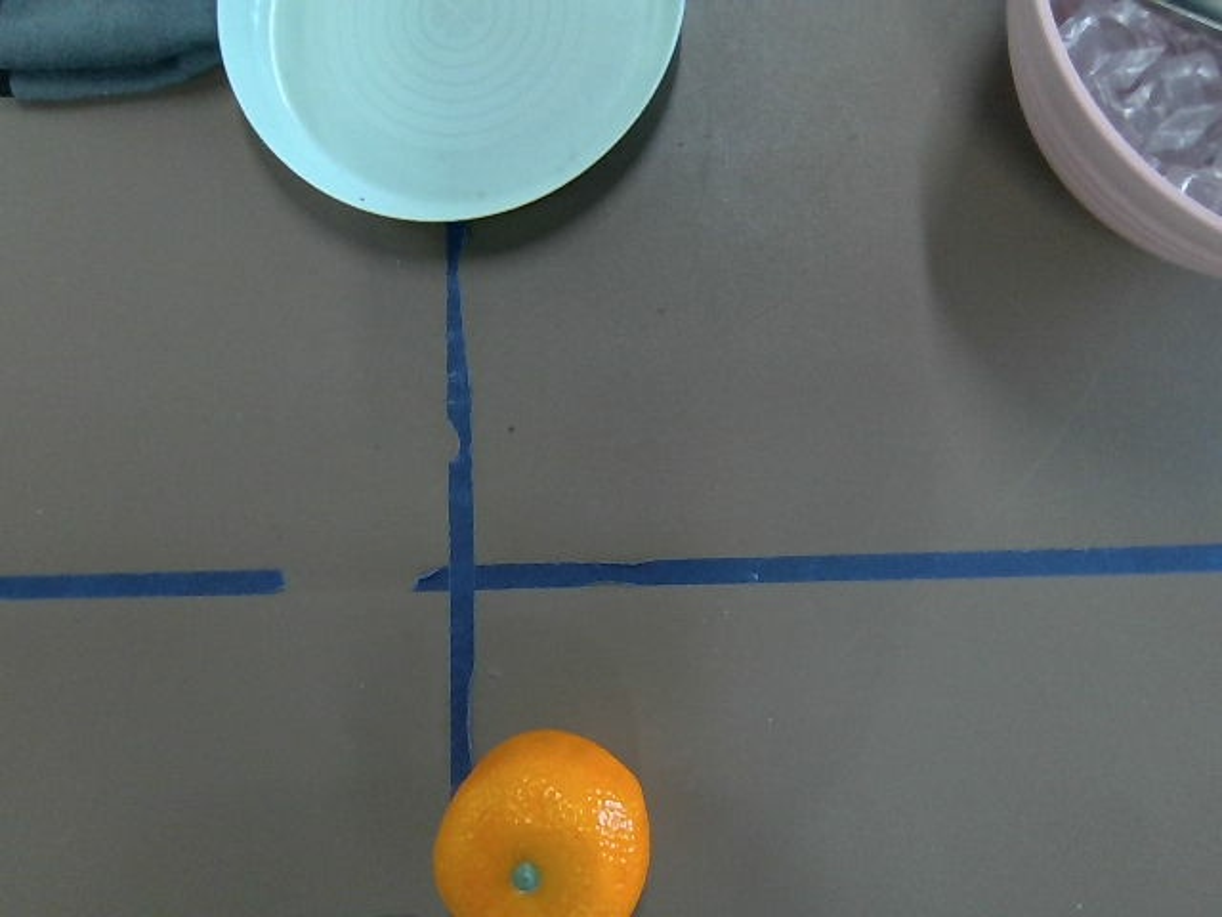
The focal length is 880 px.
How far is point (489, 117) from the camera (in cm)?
35.7
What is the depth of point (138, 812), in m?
0.353
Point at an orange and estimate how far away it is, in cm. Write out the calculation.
Location: (545, 830)
Opposite edges: (442, 823), (648, 823)
Size in pixels = 648 - 442 = 206 px
Physical size ~ 7.0 cm
Distance from the camera = focal length * physical size / size in pixels = 880 * 7.0 / 206 = 29.9 cm
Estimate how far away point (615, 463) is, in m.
0.346
